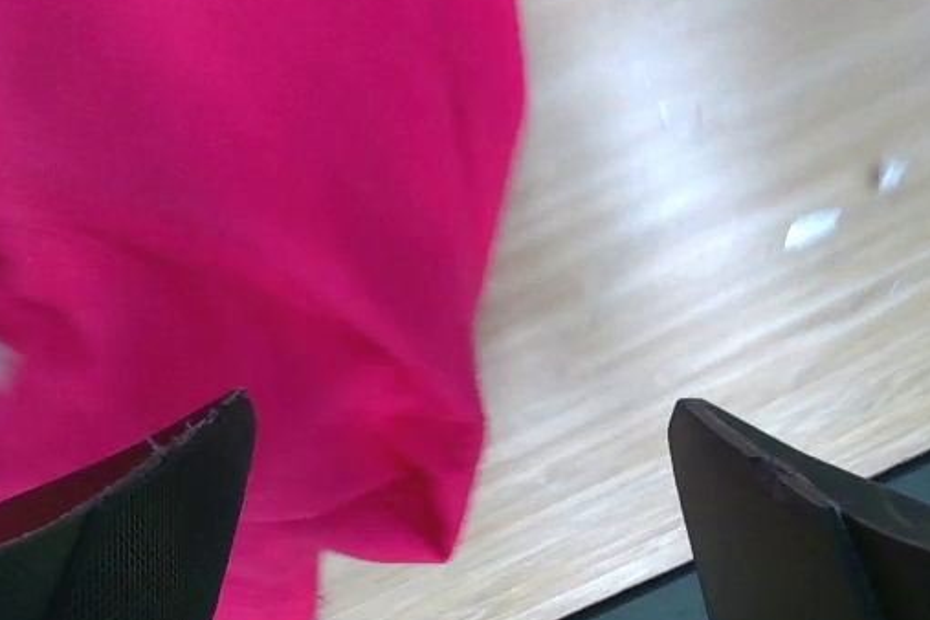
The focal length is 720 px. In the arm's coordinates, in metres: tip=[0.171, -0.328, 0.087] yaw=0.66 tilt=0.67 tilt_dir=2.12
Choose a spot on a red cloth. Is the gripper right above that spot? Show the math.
Red cloth: pixel (208, 118)
Where the gripper would land: (449, 343)
Offset right in the picture ≈ -0.064 m
Offset up in the picture ≈ 0.064 m
Picture right, in the arm's axes = (cos(yaw), sin(yaw)) = (cos(0.66), sin(0.66)) = (0.790, 0.613)
Picture up, in the arm's axes = (-sin(yaw), cos(yaw)) = (-0.613, 0.790)
Move = offset right * picture right + offset up * picture up = -0.064 * (0.790, 0.613) + 0.064 * (-0.613, 0.790) = (-0.090, 0.011) m
New position = tip + move = (0.171, -0.328) + (-0.090, 0.011) = (0.081, -0.317) m
Distance to move = sqrt((-0.090)^2 + 0.011^2) = 0.091 m
Lined up (within 0.02 m)? 0.091 >= 0.02, so no
